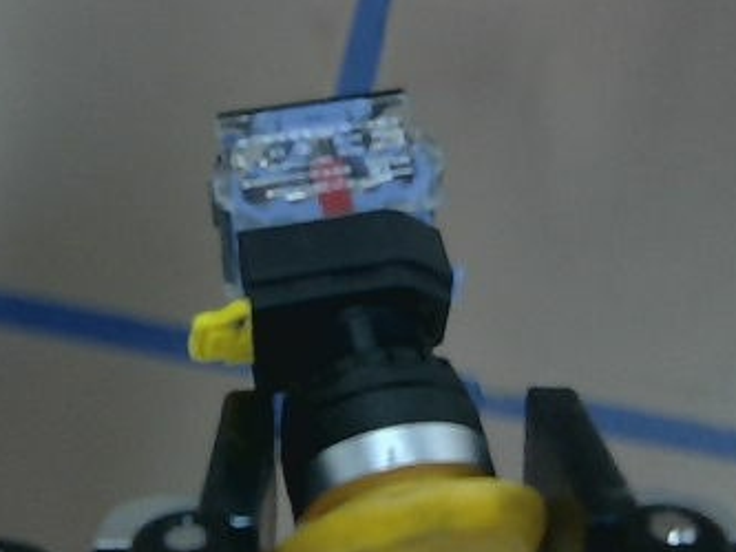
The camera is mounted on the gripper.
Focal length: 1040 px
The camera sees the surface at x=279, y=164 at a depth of 16.8 centimeters.
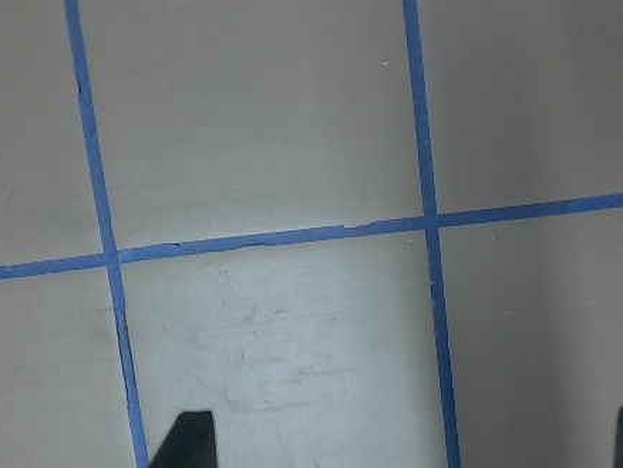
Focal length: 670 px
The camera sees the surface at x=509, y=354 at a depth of 48.6 centimeters.
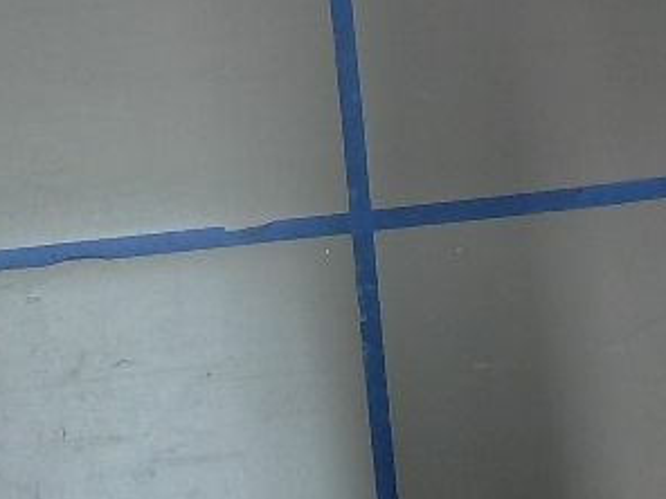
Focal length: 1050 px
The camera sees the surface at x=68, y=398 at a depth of 49.4 centimeters.
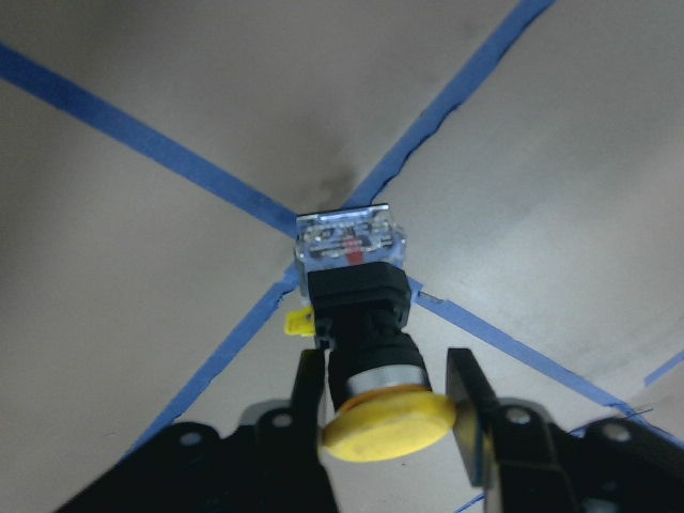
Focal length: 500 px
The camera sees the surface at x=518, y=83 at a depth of 17.9 centimeters.
